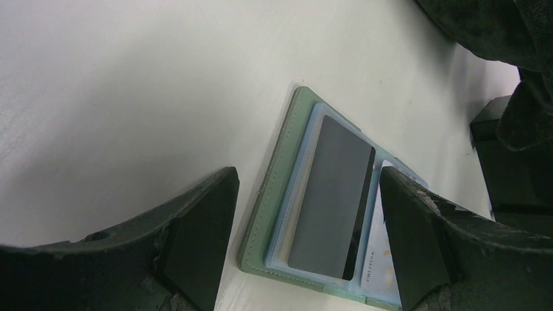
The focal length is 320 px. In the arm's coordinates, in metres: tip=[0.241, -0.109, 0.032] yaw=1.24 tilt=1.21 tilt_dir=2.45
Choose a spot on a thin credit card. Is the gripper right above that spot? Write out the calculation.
Thin credit card: at (329, 224)
Going straight down, the gripper lands at: (278, 176)
Error right in the picture ~ 0.032 m
Error up in the picture ~ -0.026 m
Picture right, in the arm's axes = (cos(yaw), sin(yaw)) = (cos(1.24), sin(1.24)) = (0.325, 0.946)
Picture up, in the arm's axes = (-sin(yaw), cos(yaw)) = (-0.946, 0.325)
Move = error right * picture right + error up * picture up = 0.032 * (0.325, 0.946) + (-0.026) * (-0.946, 0.325) = (0.035, 0.022) m
Goal = tip + move = (0.241, -0.109) + (0.035, 0.022) = (0.276, -0.087) m
Length of the move = sqrt(0.035**2 + 0.022**2) = 0.041 m
Lined up (within 0.02 m)? 0.041 >= 0.02, so no
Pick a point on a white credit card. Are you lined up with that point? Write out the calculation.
White credit card: at (379, 284)
Going straight down, the gripper lands at: (278, 176)
Error right in the picture ~ 0.080 m
Error up in the picture ~ -0.068 m
Picture right, in the arm's axes = (cos(yaw), sin(yaw)) = (cos(1.24), sin(1.24)) = (0.325, 0.946)
Picture up, in the arm's axes = (-sin(yaw), cos(yaw)) = (-0.946, 0.325)
Move = error right * picture right + error up * picture up = 0.080 * (0.325, 0.946) + (-0.068) * (-0.946, 0.325) = (0.090, 0.054) m
Goal = tip + move = (0.241, -0.109) + (0.090, 0.054) = (0.331, -0.055) m
Length of the move = sqrt(0.090**2 + 0.054**2) = 0.105 m
Lined up (within 0.02 m)? 0.105 >= 0.02, so no
